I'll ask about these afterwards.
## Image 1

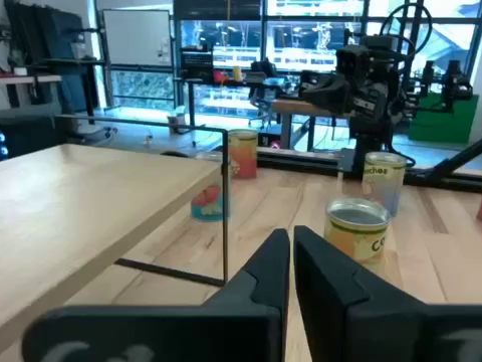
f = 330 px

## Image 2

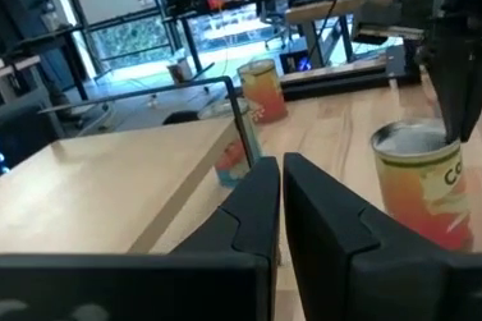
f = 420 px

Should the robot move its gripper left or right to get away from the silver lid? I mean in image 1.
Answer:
left
